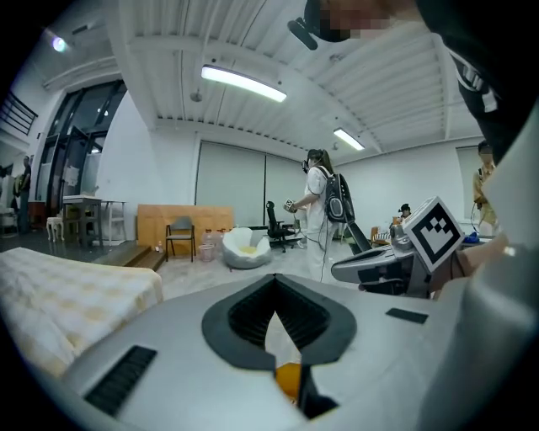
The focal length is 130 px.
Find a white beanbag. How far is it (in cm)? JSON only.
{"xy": [240, 255], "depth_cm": 178.5}
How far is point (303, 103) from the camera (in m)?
1.87
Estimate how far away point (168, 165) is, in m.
2.16
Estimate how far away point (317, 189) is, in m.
1.11
